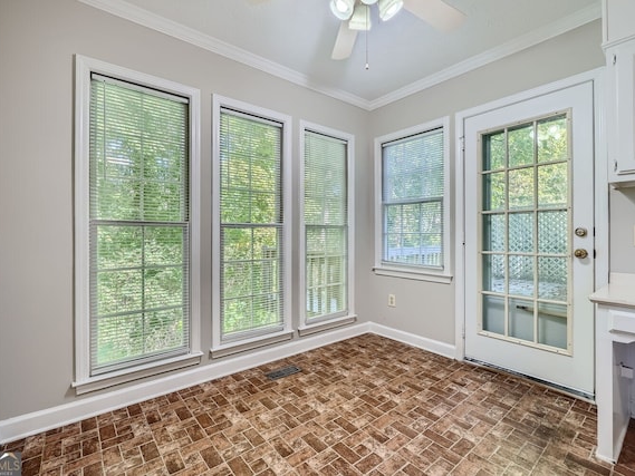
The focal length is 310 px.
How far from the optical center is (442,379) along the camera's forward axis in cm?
254

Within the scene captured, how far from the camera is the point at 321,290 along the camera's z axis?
332cm

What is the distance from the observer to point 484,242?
9.17 ft

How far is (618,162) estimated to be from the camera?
1.82 metres

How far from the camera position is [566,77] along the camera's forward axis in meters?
2.33

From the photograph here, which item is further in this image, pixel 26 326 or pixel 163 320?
pixel 163 320

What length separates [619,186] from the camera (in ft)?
6.61

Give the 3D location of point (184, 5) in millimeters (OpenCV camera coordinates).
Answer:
(-914, -1599, 2084)

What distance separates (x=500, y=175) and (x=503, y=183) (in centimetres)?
8

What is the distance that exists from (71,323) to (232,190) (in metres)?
1.46

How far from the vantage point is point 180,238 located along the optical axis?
7.73ft

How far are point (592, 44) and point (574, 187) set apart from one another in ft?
3.27

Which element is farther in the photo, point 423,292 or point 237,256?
point 423,292

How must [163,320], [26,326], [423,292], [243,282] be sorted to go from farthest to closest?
[423,292] → [243,282] → [163,320] → [26,326]

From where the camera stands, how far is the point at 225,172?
259 centimetres

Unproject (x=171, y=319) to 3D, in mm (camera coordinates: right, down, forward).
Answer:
(-1125, 626, 2328)

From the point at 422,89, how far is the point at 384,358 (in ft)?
8.87

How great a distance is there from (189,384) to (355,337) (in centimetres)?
184

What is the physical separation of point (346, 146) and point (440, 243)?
148 cm

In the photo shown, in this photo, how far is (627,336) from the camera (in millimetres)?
1592

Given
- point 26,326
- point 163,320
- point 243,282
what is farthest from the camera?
point 243,282

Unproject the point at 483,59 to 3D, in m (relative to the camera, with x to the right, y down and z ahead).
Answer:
(1.44, -1.55, 2.73)

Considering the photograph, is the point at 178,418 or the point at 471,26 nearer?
the point at 178,418
